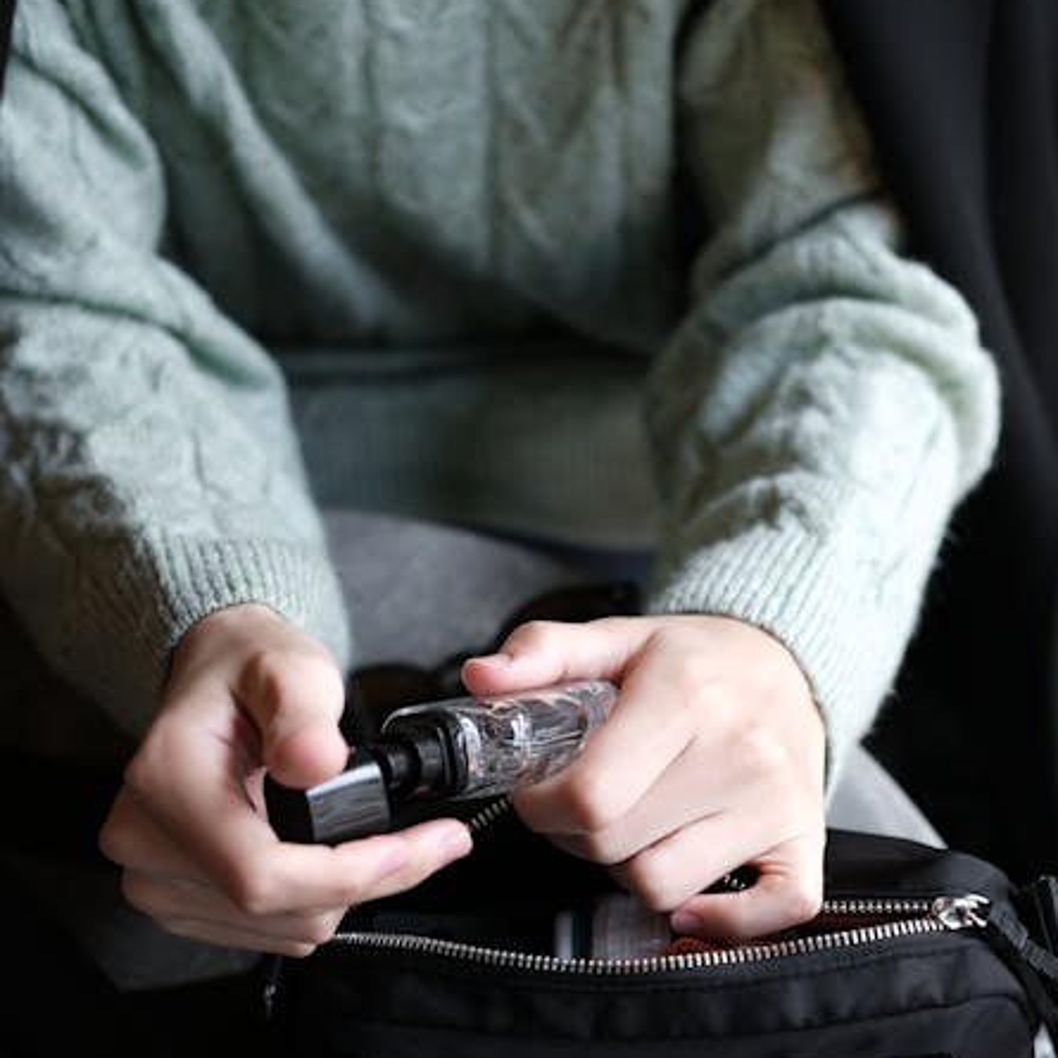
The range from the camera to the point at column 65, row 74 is 835 mm.
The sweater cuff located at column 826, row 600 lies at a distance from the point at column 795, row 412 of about 81 mm.
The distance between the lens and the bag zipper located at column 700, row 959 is 751 mm.
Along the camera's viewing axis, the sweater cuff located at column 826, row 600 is 804 mm out.
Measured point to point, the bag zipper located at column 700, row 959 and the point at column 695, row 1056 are 30 mm apart.
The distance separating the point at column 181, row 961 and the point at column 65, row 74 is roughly 295 mm.
